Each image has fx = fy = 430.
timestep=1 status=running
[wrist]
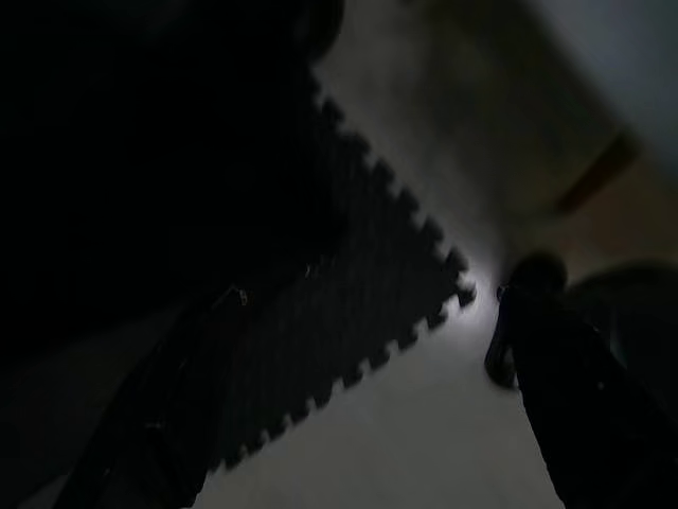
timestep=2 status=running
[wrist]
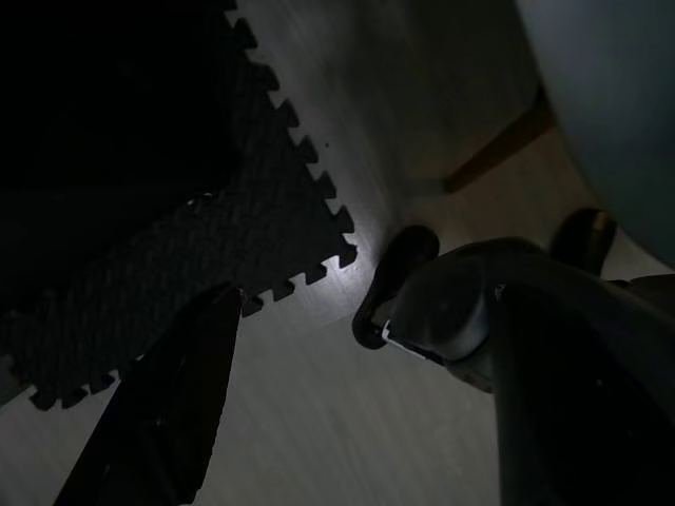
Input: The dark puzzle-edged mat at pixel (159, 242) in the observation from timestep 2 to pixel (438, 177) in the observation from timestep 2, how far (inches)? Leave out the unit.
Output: 15.8
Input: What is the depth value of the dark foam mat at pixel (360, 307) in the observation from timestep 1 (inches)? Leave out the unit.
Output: 25.4
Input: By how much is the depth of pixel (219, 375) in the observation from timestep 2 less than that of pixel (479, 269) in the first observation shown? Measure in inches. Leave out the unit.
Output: 19.8
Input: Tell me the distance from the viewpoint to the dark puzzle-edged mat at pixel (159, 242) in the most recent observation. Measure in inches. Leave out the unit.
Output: 24.0
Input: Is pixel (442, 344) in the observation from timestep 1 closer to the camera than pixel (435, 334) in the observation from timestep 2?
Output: No
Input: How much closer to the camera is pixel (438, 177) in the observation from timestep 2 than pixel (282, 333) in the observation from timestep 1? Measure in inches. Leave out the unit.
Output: 3.6
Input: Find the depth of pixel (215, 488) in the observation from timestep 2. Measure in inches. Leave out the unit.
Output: 27.4
